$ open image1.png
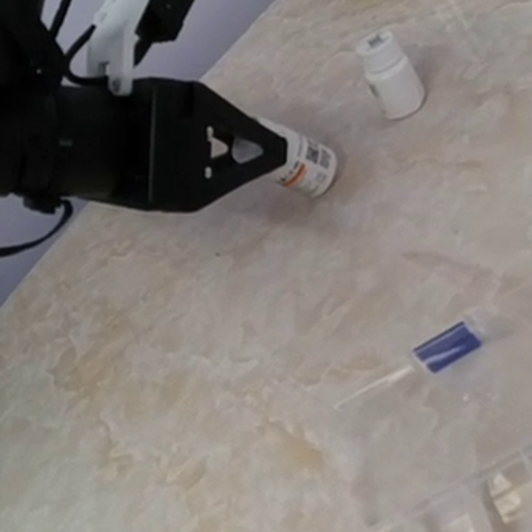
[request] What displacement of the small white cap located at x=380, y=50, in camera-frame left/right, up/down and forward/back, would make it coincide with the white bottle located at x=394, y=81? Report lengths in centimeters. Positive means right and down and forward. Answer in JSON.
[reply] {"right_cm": 0.9, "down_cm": 1.6, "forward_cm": 1.2}
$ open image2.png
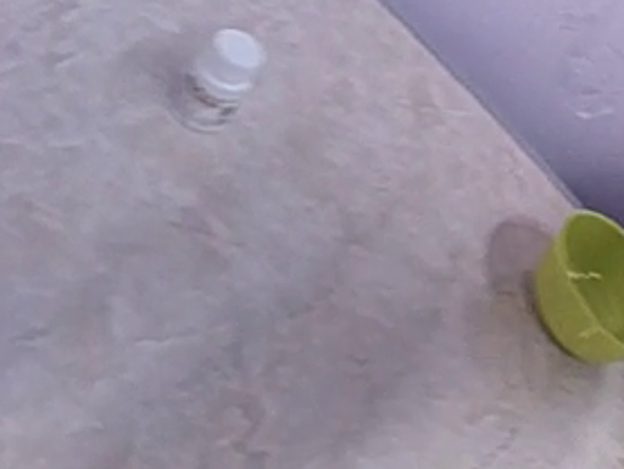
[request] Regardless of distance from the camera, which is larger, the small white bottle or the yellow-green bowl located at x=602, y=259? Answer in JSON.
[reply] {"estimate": "yellow-green bowl"}
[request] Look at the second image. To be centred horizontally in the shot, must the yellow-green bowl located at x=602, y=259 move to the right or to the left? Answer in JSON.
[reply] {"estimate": "left"}
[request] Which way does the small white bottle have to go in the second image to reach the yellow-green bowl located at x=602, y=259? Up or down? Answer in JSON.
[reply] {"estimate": "down"}
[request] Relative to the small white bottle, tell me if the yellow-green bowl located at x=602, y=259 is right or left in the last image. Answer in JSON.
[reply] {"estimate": "right"}
